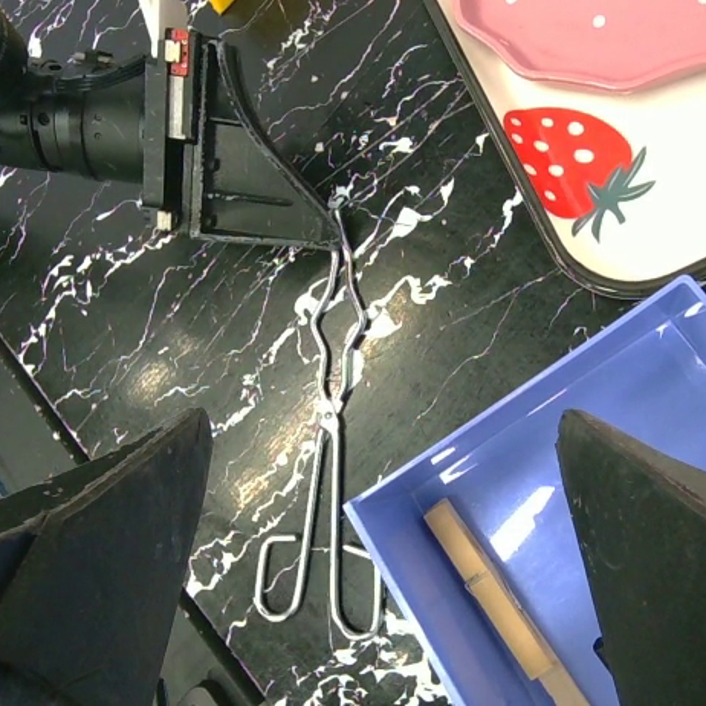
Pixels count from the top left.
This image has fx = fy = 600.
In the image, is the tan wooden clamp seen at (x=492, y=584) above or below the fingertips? Below
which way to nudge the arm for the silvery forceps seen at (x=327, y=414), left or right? Left
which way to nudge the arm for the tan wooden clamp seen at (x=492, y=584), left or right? Right
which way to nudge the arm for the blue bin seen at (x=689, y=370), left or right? Right
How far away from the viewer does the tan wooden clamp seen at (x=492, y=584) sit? 11.1 inches
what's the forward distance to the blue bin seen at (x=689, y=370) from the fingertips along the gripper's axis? 3.6 inches
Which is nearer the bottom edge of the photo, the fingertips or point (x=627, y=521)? Point (x=627, y=521)
